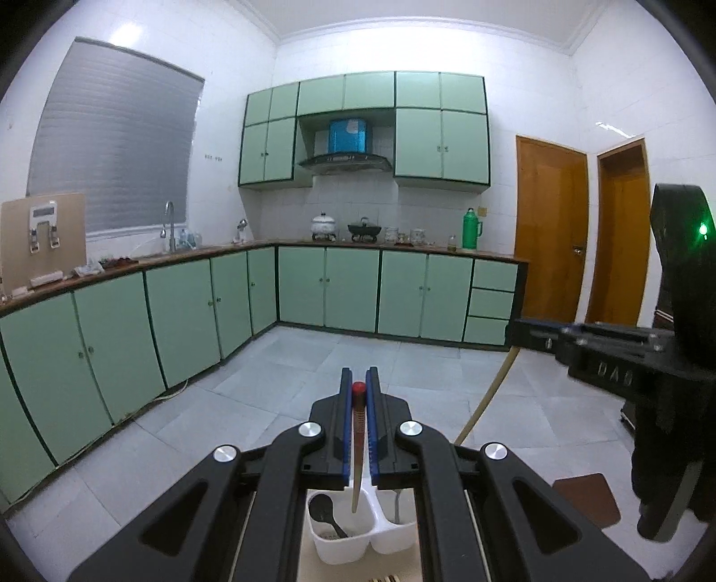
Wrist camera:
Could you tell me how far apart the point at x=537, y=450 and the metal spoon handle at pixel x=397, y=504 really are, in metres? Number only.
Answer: 1.20
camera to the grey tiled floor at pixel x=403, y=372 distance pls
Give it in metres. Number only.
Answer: 1.80
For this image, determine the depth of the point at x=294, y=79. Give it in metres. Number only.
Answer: 2.30
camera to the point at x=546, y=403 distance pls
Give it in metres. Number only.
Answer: 1.33
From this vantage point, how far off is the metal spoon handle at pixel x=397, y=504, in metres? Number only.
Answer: 0.27
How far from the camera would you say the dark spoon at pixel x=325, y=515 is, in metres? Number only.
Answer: 0.25
